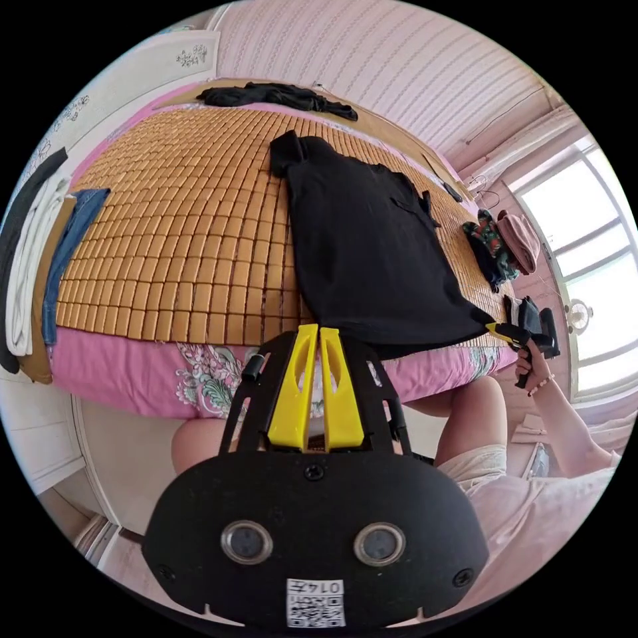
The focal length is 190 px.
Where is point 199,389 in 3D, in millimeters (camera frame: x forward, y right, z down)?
(287, -223, 117)

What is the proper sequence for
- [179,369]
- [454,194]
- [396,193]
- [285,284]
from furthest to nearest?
1. [454,194]
2. [396,193]
3. [285,284]
4. [179,369]

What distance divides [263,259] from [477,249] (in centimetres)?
126.3

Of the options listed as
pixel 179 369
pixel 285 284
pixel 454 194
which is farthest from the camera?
pixel 454 194

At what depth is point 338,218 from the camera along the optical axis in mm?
453

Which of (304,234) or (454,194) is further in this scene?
(454,194)

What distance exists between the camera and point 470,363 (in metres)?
0.611

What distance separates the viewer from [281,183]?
17.73 inches

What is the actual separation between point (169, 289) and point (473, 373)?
106.1cm

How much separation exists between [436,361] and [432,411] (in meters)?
0.389

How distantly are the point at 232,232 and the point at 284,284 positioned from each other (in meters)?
0.173

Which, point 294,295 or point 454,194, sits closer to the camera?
point 294,295

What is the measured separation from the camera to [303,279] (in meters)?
0.390

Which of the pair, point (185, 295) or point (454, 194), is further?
point (454, 194)

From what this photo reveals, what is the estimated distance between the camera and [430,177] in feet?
3.306

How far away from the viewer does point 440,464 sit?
442 millimetres

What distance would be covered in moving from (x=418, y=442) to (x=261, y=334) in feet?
5.269

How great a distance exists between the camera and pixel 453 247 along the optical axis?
2.529 feet

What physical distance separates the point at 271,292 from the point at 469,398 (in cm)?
83.8

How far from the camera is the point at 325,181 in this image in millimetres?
475

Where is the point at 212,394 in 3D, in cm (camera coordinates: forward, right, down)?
(29.7, -19.9, 12.7)

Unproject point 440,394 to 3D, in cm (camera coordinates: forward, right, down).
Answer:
(71.6, 54.1, 31.3)

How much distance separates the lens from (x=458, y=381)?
0.594m
